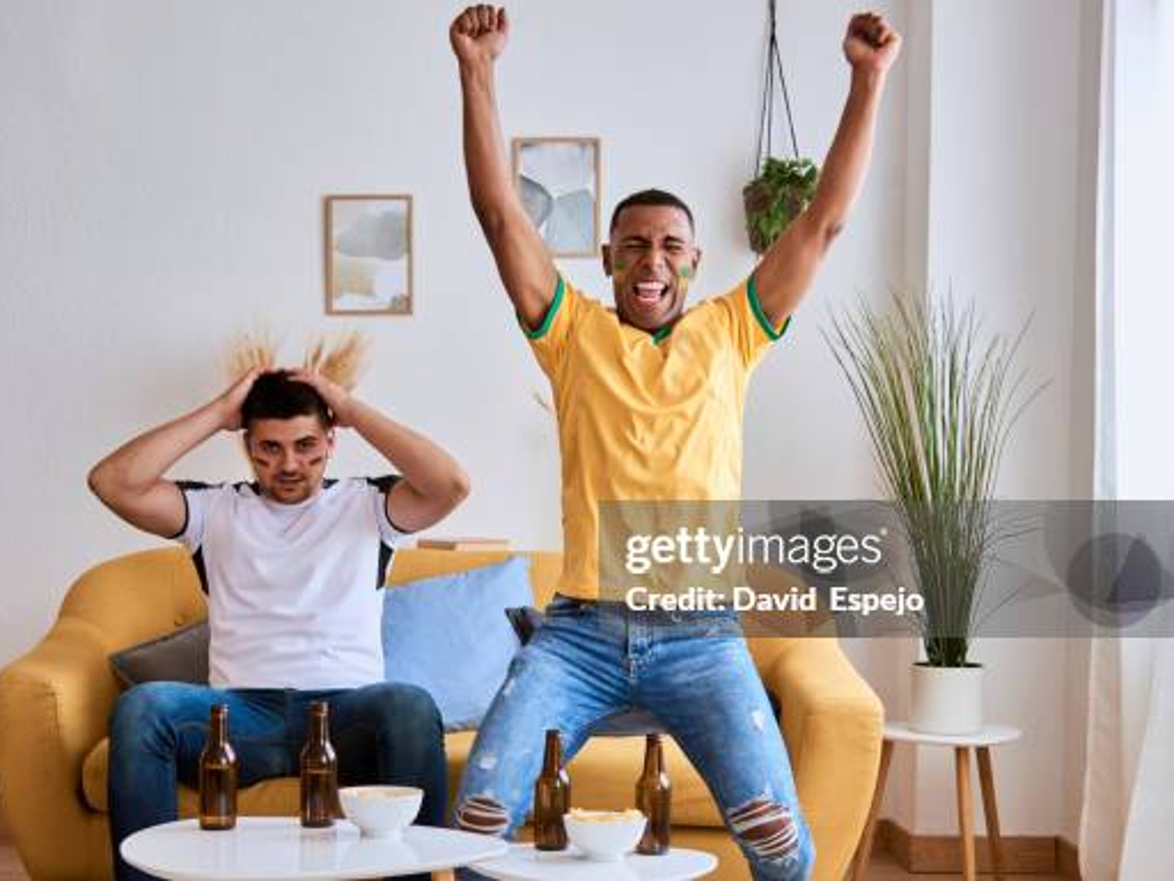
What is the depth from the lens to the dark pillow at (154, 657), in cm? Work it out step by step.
Edges: (111, 657), (208, 654)
Actual size parallel to the image plane ≈ 21.9 cm
Apparent size = √((208 - 111)² + (657 - 654)²) = 97 px
Focal length ≈ 1850 px
Distance from the camera = focal length · actual size / apparent size = 1850 · 21.9 / 97 = 417.7 cm
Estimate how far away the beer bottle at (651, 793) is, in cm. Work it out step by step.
Edges: (653, 732), (653, 854)
Actual size parallel to the image plane ≈ 18.2 cm
Apparent size = 854 - 732 = 122 px
Distance from the camera = focal length · actual size / apparent size = 1850 · 18.2 / 122 = 276.0 cm
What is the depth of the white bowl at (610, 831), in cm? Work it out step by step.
Edges: (564, 823), (646, 825)
Actual size parallel to the image plane ≈ 11.7 cm
Apparent size = √((646 - 564)² + (825 - 823)²) = 82 px
Distance from the camera = focal length · actual size / apparent size = 1850 · 11.7 / 82 = 264.0 cm
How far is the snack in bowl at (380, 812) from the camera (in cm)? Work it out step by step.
Edges: (338, 802), (422, 802)
Actual size parallel to the image plane ≈ 12.5 cm
Apparent size = 422 - 338 = 84 px
Distance from the camera = focal length · actual size / apparent size = 1850 · 12.5 / 84 = 275.3 cm
